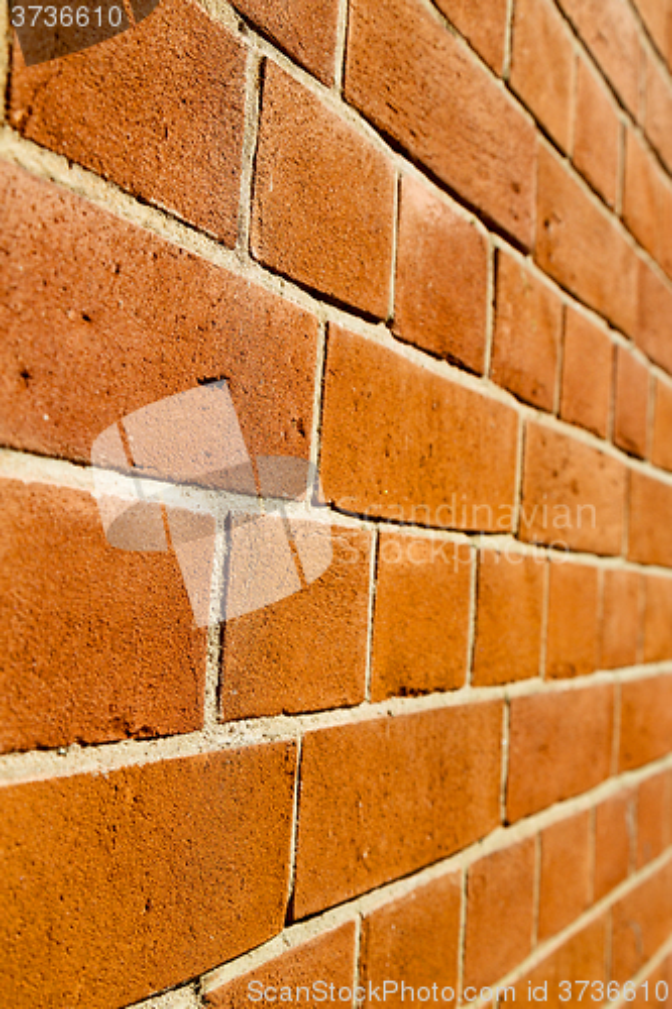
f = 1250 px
Operator: Check if the orange brick seen at (321, 198) is closer to camera than the surface at (146, 612). Yes or no?
Robot: no
Operator: Quick sanity check: the surface at (206, 261) more than 20 centimetres out from the camera? Yes or no?
Robot: yes
Operator: Given the surface at (214, 794) and the surface at (451, 287), return the one closer to the camera.
Robot: the surface at (214, 794)
Operator: Can you measure the surface at (206, 261) to the orange brick seen at (321, 198)?
Robot: 6.7 centimetres
